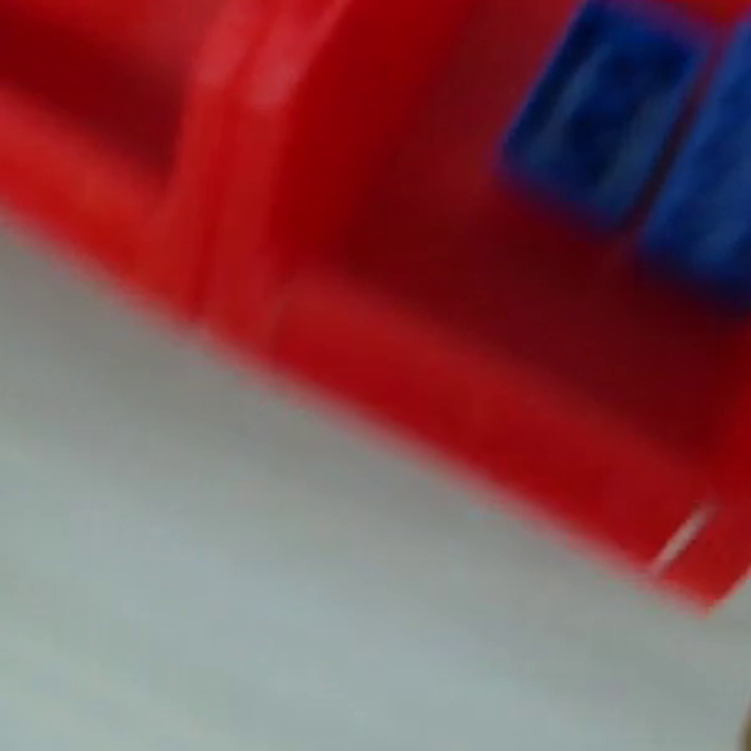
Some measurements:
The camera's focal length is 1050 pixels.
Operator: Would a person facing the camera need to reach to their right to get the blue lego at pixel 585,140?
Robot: No.
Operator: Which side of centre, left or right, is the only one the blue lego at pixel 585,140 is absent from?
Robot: Left.
